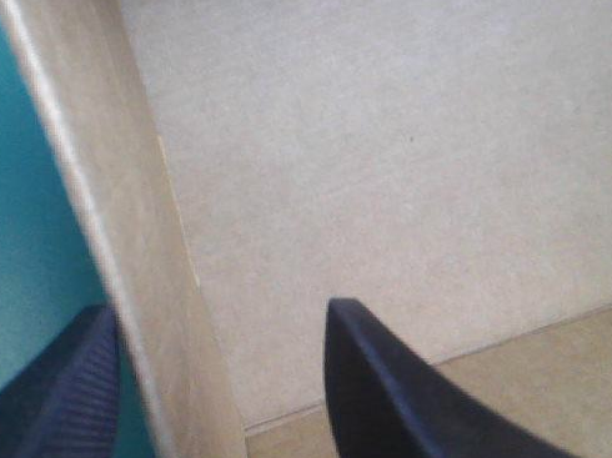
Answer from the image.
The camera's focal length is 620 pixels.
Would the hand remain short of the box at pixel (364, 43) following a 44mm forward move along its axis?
Yes
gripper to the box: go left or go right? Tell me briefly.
Right, judging by the image.
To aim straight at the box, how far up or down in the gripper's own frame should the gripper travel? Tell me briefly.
Just 43mm up.
